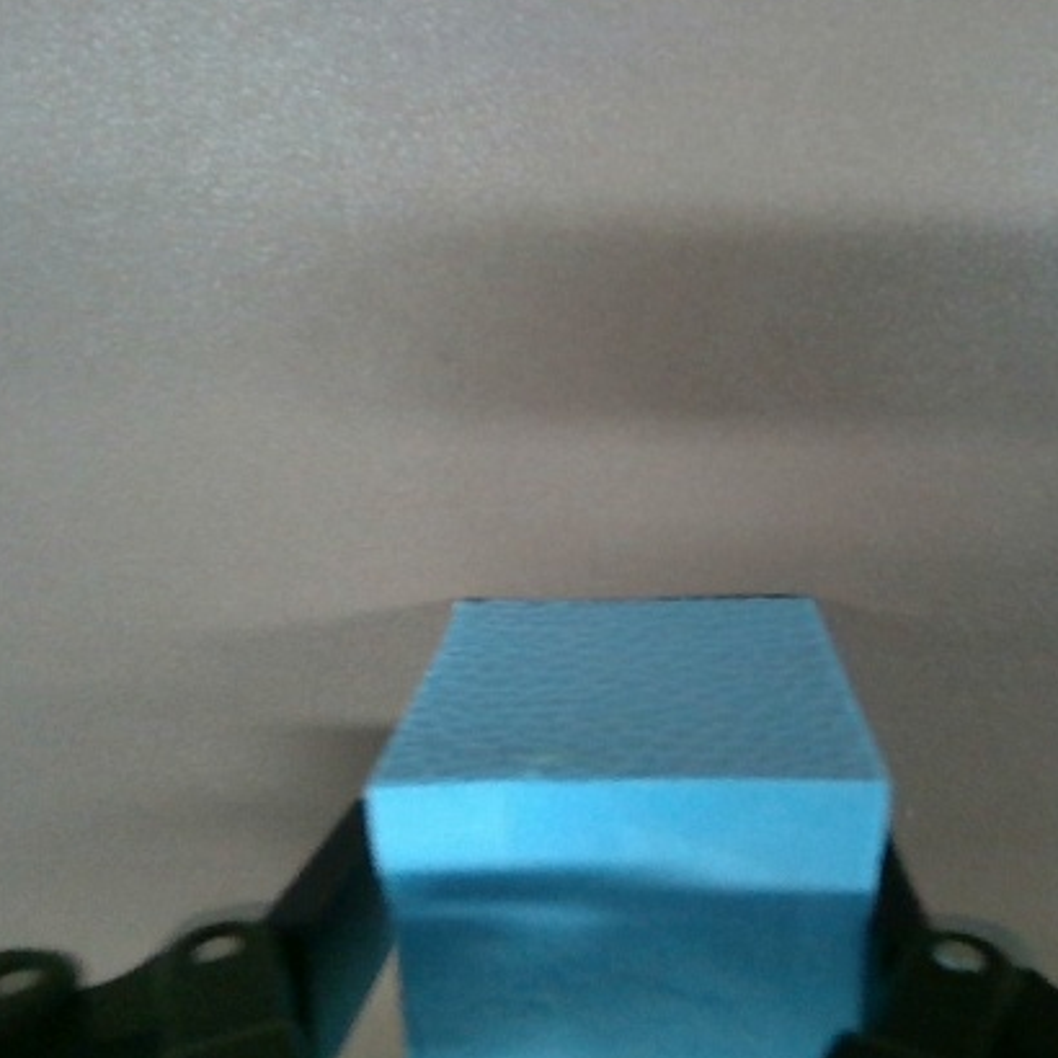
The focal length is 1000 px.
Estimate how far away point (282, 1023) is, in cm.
9.5
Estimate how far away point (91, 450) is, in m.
0.159
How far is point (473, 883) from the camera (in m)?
0.116
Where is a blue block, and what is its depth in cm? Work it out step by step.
Position in the image: (628, 796)
Edge pixels: (375, 858), (878, 858)
Apparent size = 878 - 375 = 503 px
Actual size ≈ 5.9 cm
Distance = focal length * actual size / apparent size = 1000 * 5.9 / 503 = 11.7 cm
